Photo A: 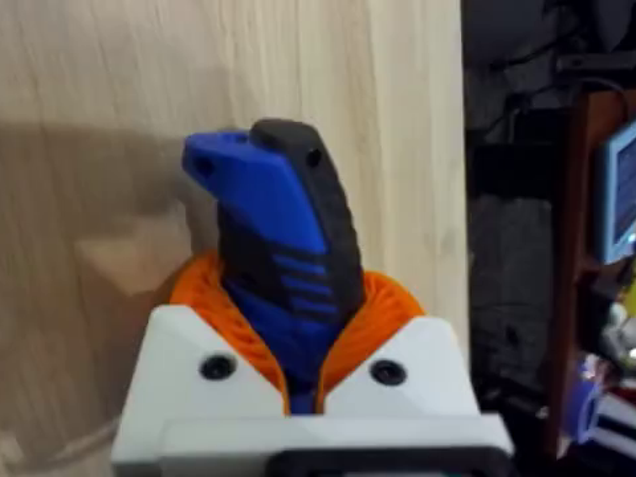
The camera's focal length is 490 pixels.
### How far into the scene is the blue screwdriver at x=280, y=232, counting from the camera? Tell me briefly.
Close to 15.5 centimeters.

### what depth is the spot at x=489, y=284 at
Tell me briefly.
It's about 216.0 centimeters away.

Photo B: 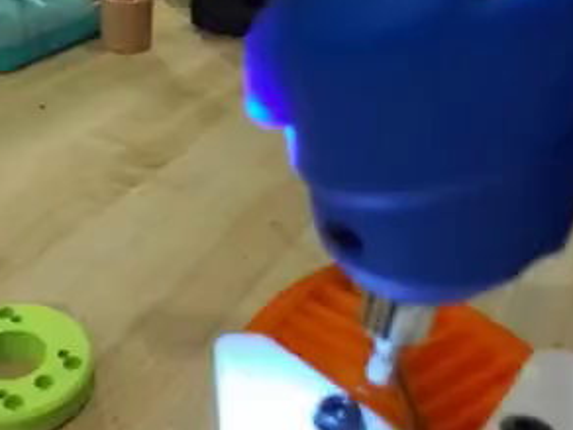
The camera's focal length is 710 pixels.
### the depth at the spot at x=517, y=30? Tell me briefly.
Its depth is about 9.5 centimeters.

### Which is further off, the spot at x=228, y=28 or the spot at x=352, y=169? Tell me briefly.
The spot at x=228, y=28.

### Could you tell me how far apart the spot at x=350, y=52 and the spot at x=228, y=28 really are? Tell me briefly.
Roughly 80.3 centimeters in a straight line.

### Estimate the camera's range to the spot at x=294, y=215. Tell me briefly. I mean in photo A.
The depth is 15.1 centimeters.

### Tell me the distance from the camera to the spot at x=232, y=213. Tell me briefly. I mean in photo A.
About 15.9 centimeters.

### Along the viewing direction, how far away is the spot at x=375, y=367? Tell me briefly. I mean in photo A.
Maybe 13.3 centimeters.

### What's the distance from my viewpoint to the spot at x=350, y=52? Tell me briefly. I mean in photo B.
The camera is 10.2 centimeters from the spot at x=350, y=52.

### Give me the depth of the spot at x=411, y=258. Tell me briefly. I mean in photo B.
12.0 centimeters from the camera.

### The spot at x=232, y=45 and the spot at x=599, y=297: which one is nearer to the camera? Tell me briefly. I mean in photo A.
I'd say the spot at x=232, y=45.

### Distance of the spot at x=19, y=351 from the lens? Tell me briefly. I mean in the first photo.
That's 14.5 centimeters.

